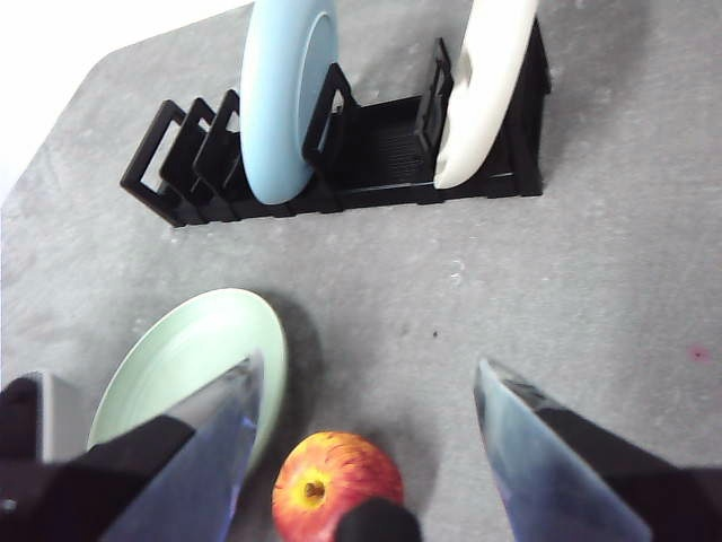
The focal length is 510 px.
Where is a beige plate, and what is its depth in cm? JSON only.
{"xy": [480, 85], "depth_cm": 28.1}
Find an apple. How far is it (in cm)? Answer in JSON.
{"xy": [333, 480], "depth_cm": 27.7}
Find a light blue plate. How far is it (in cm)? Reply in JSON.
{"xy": [288, 95], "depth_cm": 35.4}
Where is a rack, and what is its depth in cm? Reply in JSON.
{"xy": [372, 148], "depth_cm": 48.2}
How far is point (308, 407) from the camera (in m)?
0.383
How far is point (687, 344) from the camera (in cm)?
29.2
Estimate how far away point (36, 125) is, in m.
0.868
